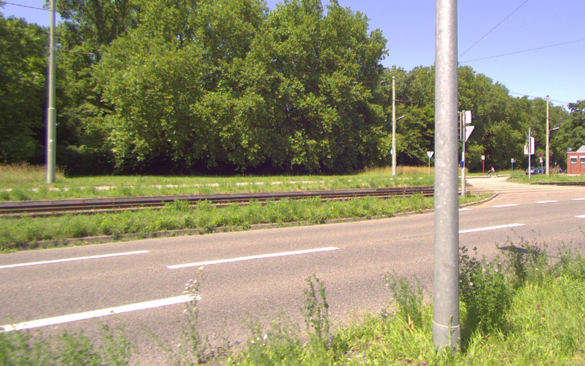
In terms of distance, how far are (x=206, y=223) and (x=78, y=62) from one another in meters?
47.1

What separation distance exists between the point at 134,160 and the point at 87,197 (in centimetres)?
2667

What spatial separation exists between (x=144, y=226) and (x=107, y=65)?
1514 inches

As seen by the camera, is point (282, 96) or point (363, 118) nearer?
point (282, 96)

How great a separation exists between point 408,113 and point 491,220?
205 feet

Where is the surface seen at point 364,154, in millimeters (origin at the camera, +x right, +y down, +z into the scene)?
(9455, -3582, 52019)

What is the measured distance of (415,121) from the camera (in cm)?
7127

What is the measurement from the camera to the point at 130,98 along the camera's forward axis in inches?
1479

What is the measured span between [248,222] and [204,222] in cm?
115

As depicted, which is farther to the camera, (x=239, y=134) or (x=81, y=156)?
(x=81, y=156)

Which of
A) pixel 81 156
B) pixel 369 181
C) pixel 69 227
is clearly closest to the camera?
pixel 69 227

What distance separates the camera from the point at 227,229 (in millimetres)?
9687

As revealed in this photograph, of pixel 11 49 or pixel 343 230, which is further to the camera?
pixel 11 49

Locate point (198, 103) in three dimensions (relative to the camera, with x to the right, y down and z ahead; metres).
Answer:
(-8.31, -6.85, 36.11)

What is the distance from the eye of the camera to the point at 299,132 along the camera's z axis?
42.0 meters

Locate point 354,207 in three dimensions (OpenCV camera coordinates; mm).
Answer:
(1937, 724, 12524)

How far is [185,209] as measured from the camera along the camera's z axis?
10691 millimetres

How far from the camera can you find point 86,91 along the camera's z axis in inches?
1840

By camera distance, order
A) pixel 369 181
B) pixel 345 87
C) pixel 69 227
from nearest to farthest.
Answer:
1. pixel 69 227
2. pixel 369 181
3. pixel 345 87

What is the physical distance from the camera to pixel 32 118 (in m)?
34.1

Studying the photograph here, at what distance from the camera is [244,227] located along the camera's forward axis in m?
10.1

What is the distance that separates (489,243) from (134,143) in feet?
116

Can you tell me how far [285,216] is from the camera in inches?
447
